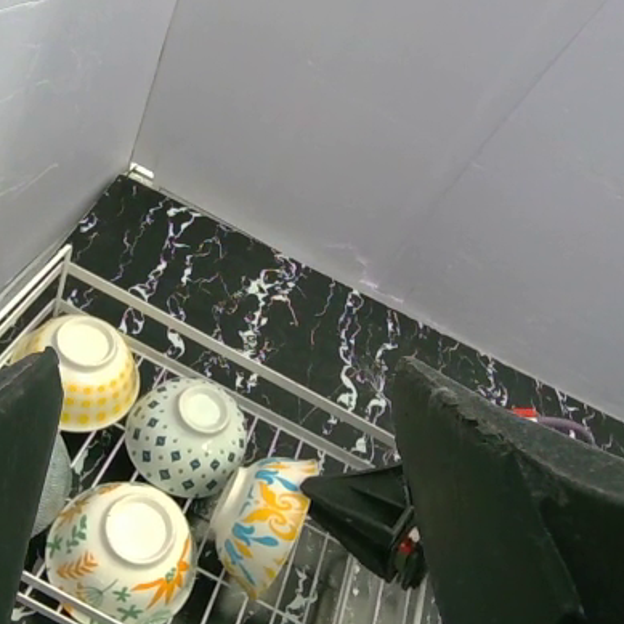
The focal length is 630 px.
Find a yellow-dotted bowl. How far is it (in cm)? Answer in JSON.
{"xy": [95, 358], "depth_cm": 55.6}
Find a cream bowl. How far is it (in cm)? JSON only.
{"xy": [121, 546], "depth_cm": 45.4}
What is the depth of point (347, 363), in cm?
79.8
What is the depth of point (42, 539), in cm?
50.2
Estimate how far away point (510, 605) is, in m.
0.084
